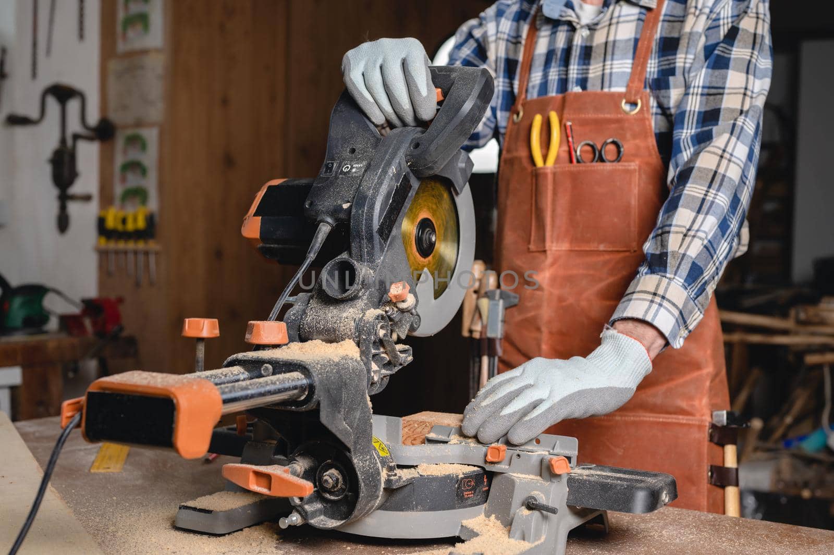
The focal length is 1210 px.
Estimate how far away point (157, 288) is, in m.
2.927
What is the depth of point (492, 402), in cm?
122.7
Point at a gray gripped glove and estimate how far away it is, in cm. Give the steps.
Pixel: (556, 390)
Opposite edges: (461, 427), (648, 357)
Size in the image = sqrt((648 - 461)^2 + (427 - 357)^2) = 200 px
Real size: about 20.8 cm
Depth = focal length * real size / size in the image = 1210 * 20.8 / 200 = 125.8 cm
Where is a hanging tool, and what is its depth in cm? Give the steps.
Pixel: (66, 147)
Opposite edges: (64, 85), (66, 230)
Size in the image = sqrt((66 - 64)^2 + (230 - 85)^2) = 145 px
Real size: about 35.2 cm
Depth = focal length * real size / size in the image = 1210 * 35.2 / 145 = 293.7 cm
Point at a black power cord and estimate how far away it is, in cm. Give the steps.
Pixel: (304, 267)
Opposite edges: (269, 320), (328, 222)
Size in the image = sqrt((328 - 269)^2 + (320 - 222)^2) = 114 px
Real size: about 11.7 cm
Depth = focal length * real size / size in the image = 1210 * 11.7 / 114 = 124.2 cm
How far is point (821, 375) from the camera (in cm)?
314.9
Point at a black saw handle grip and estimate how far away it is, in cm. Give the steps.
Pixel: (451, 116)
Opposite edges: (419, 176), (477, 68)
Size in the image = sqrt((477 - 419)^2 + (176 - 68)^2) = 123 px
Real size: about 13.3 cm
Depth = focal length * real size / size in the image = 1210 * 13.3 / 123 = 130.8 cm
